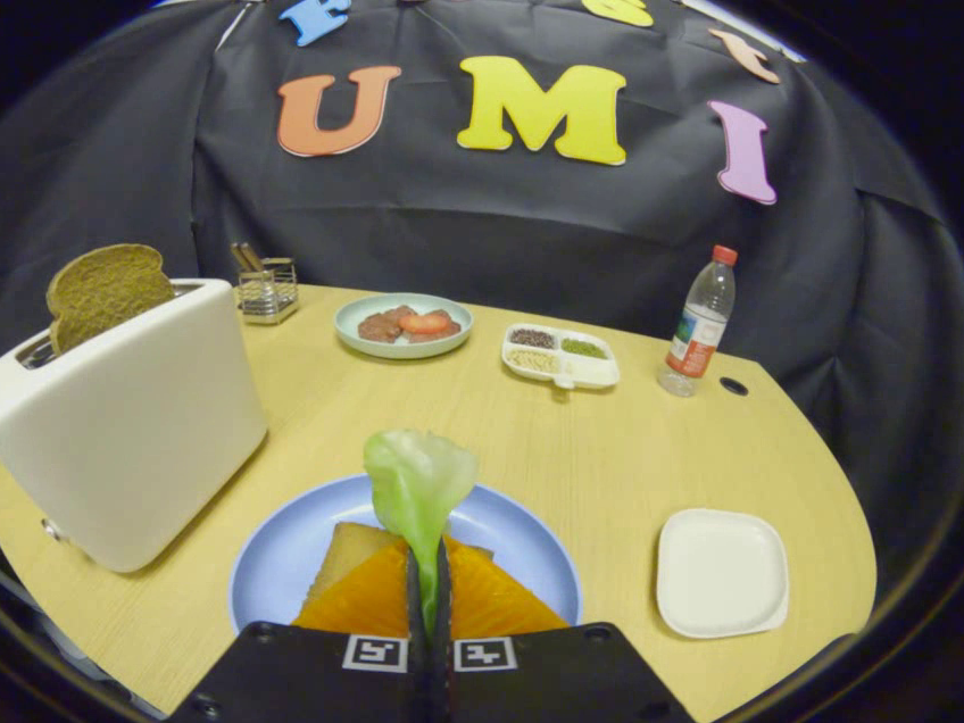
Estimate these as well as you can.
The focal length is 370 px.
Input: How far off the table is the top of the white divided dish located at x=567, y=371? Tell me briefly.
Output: Its top is 15 mm up.
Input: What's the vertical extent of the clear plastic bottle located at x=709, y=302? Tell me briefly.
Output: It stands 228 mm high.
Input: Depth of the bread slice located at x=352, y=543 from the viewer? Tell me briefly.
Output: 182 mm or so.
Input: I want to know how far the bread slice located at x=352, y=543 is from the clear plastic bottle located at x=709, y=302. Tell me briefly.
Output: Roughly 487 mm in a straight line.
